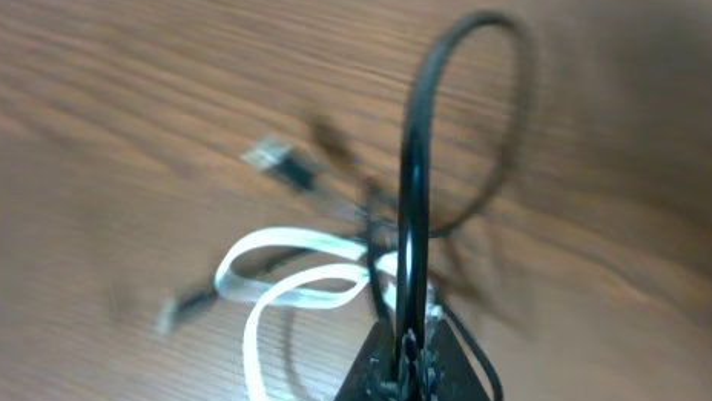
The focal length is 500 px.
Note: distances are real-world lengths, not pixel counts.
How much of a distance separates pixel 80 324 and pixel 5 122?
0.454 ft

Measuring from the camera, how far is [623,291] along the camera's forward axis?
9.66 inches

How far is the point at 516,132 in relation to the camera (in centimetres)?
27.2

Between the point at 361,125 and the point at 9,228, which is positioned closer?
the point at 361,125

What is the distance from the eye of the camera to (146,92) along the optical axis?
31.4cm

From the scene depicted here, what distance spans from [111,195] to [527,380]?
0.253 m

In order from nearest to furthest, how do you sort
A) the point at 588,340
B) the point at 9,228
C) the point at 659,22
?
1. the point at 588,340
2. the point at 659,22
3. the point at 9,228

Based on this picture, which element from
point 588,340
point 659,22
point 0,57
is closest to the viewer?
point 588,340

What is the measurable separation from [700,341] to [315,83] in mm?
249

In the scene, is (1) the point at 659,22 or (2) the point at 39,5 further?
(2) the point at 39,5

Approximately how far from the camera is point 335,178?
0.928ft

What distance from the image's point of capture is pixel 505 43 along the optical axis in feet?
0.931

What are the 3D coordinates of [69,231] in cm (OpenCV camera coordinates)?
(-16.5, 1.8, 30.2)

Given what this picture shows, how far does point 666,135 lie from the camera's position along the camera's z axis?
0.258m

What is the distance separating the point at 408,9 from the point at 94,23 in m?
0.202

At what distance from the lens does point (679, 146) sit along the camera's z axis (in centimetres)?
25.5

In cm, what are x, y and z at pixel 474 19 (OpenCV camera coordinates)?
(7.1, -10.8, 29.0)

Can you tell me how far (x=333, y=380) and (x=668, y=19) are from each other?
0.906 ft

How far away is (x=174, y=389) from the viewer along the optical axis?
0.273m

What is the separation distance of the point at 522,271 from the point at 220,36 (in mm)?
228

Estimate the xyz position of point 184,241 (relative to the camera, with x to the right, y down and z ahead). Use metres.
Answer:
(-0.095, 0.023, 0.289)

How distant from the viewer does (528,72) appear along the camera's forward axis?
27.8cm

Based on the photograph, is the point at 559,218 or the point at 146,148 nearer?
the point at 559,218
